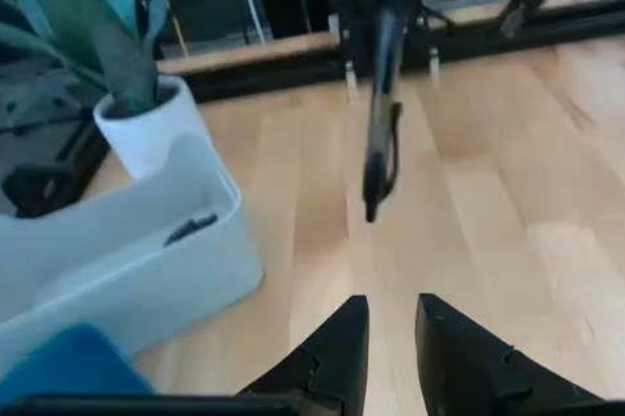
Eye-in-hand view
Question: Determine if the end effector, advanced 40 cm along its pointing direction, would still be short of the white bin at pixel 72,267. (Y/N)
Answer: N

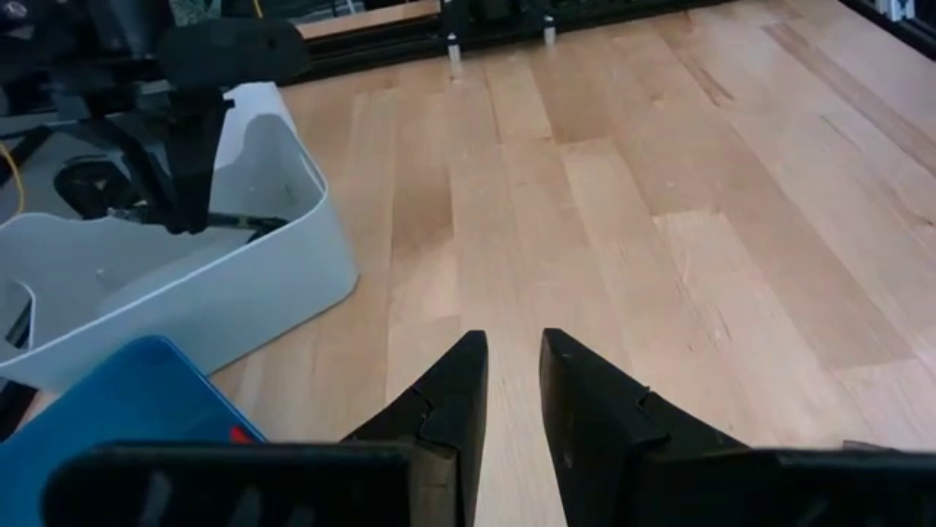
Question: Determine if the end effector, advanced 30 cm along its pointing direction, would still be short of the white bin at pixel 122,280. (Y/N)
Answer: N

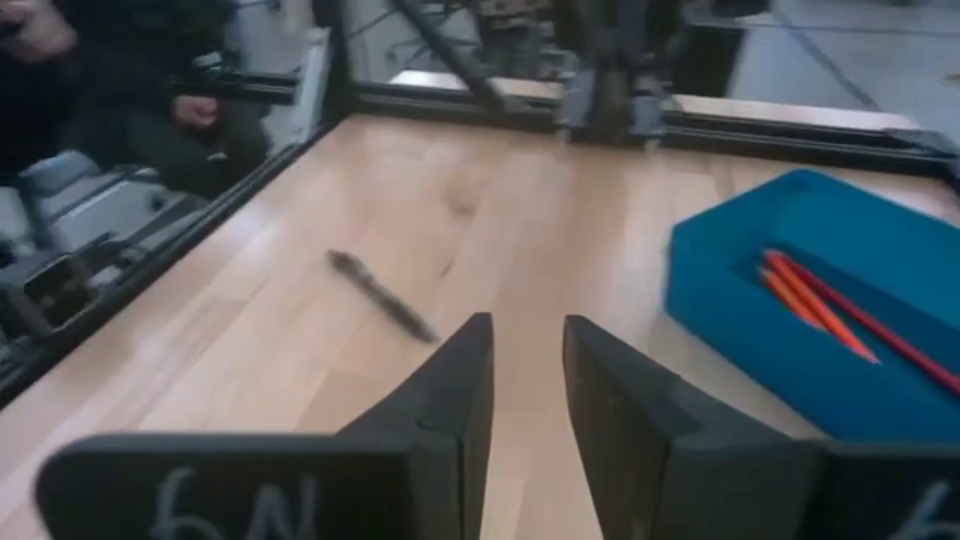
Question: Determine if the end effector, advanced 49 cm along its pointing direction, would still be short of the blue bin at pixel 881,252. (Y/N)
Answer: N

